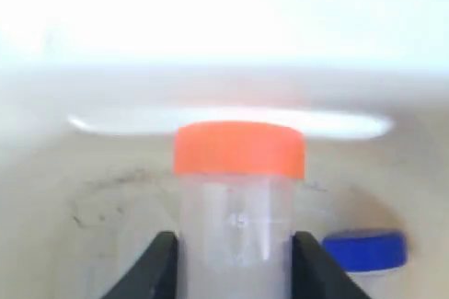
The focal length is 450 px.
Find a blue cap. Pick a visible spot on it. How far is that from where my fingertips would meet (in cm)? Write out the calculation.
Where the fingertips would meet: pixel (234, 265), depth ≈ 12.0 cm
Blue cap: pixel (361, 250), depth ≈ 20.8 cm
Forward = object depth − fingertip depth = 20.8 − 12.0 = 8.8 cm
Right of the fingertips ≈ 5.8 cm
Down from the fingertips ≈ 1.6 cm
Straight-line distance = √(forward² + right² + down²) = √(8.8² + 5.8² + 1.6²) = 10.7 cm
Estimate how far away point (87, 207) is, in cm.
22.8
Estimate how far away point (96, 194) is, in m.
0.23
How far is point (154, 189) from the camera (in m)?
0.23
